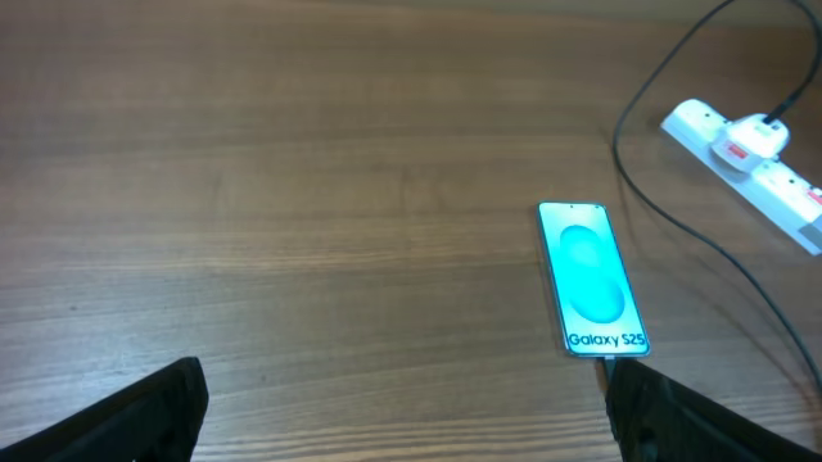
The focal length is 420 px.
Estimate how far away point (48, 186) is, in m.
0.352
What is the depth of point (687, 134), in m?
0.470
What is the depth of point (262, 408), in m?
0.282
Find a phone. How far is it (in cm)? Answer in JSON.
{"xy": [600, 320], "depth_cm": 34.1}
